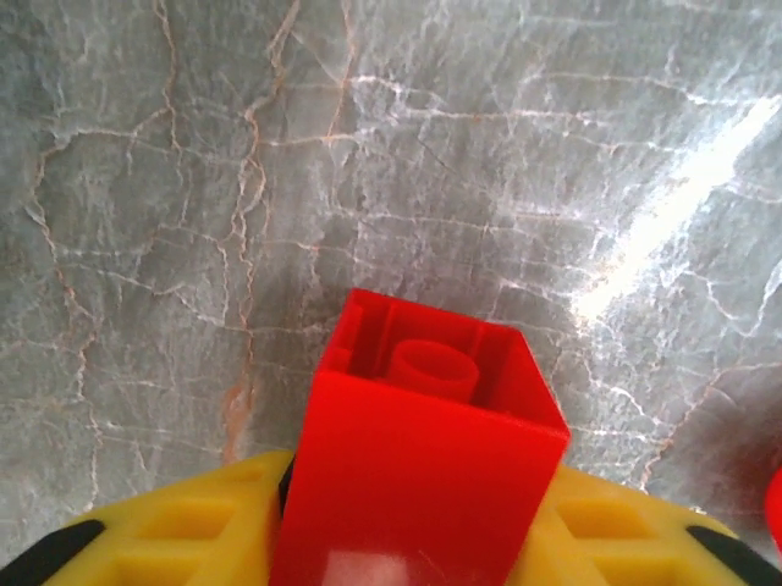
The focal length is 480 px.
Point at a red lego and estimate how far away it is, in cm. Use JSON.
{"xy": [435, 438], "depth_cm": 5.8}
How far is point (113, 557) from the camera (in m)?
0.056
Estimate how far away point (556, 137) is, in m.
0.075
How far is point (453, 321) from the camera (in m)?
0.082
